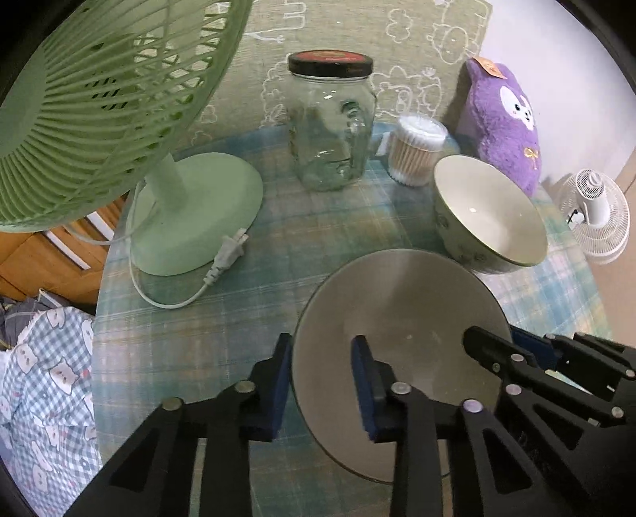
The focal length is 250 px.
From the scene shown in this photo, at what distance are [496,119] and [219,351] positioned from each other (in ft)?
1.347

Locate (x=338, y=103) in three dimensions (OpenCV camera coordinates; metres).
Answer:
(0.013, -0.134, 0.154)

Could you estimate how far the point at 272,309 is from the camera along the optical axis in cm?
18.9

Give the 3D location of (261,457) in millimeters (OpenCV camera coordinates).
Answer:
(-42, 128, 136)

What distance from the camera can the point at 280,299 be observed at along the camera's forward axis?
0.633 ft

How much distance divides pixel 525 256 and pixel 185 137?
1.388ft

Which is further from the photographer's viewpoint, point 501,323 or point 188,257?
point 188,257

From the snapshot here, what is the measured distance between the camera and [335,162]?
0.210m

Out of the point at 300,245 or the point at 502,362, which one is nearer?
the point at 502,362

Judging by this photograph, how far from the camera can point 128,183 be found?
105 millimetres

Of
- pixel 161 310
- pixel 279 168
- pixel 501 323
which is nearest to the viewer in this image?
pixel 501 323

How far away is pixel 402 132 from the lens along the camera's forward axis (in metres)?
0.208

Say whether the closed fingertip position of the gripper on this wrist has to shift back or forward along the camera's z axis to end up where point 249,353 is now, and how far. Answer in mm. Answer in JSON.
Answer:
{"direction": "forward", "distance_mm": 41}

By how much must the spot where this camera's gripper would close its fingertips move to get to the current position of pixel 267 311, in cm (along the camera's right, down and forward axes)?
(-4.2, -0.8, 5.7)

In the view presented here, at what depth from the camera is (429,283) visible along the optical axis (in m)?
0.135

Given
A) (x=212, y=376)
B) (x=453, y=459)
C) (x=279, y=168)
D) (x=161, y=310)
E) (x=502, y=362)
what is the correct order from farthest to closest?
(x=279, y=168)
(x=161, y=310)
(x=212, y=376)
(x=502, y=362)
(x=453, y=459)

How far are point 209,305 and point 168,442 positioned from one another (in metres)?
0.151

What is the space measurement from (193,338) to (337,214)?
17.3cm

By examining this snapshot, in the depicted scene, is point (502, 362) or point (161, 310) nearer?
point (502, 362)

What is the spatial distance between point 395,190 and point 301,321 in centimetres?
20.6

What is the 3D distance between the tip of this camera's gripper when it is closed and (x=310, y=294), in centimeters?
6.8

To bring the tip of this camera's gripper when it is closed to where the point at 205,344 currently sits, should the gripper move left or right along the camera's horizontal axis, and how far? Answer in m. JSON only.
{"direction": "left", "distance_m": 0.091}

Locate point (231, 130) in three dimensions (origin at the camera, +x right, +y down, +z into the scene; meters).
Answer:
(-0.123, -0.203, 0.278)

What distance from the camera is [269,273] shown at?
0.204m

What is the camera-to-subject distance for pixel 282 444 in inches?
5.57

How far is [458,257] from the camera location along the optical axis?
17.7 centimetres

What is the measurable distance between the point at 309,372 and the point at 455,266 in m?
0.100
